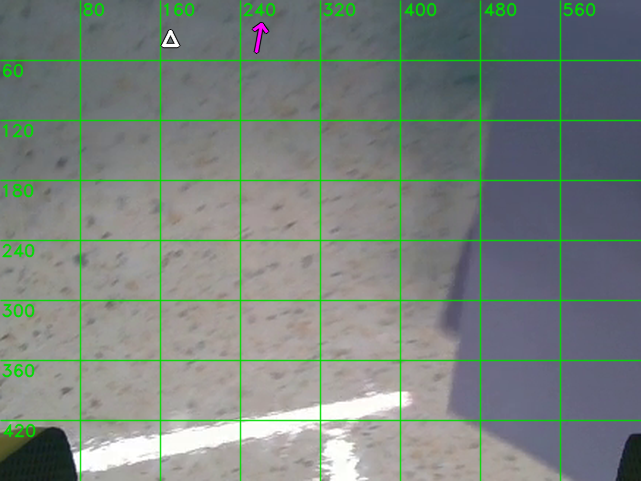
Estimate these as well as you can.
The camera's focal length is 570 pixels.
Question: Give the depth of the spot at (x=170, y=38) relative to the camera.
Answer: 6.9 inches

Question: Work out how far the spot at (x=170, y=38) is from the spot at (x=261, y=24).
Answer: 1.2 inches

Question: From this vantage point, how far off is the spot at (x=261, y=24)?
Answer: 7.4 inches

